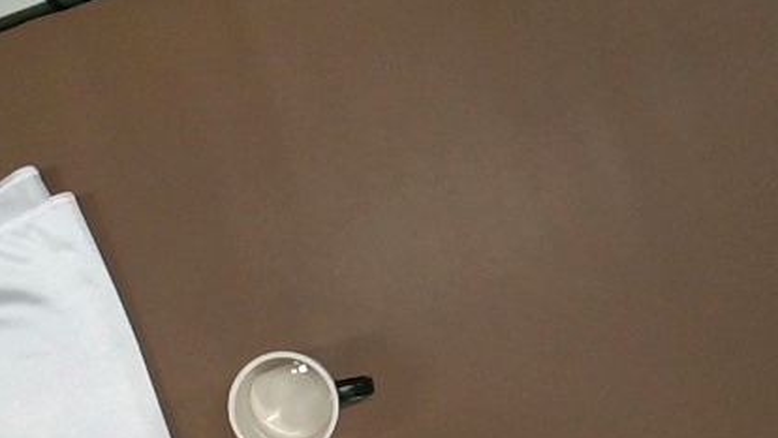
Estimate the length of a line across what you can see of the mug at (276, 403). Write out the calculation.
Physical span ≈ 10.2 cm
Edges: (232, 388), (335, 424)
Span in pixels = sqrt((335 - 232)^2 + (424 - 388)^2) = 109 px
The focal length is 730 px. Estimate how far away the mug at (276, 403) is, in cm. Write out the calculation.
Depth = focal length * physical span / span in pixels = 730 * 10.2 / 109 = 68.3 cm
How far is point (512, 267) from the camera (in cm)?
70.2
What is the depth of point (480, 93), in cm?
70.2
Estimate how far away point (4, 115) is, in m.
0.726
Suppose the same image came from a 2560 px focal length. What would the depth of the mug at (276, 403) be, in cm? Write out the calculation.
Depth = focal length * physical span / span in pixels = 2560 * 10.2 / 109 = 239.6 cm
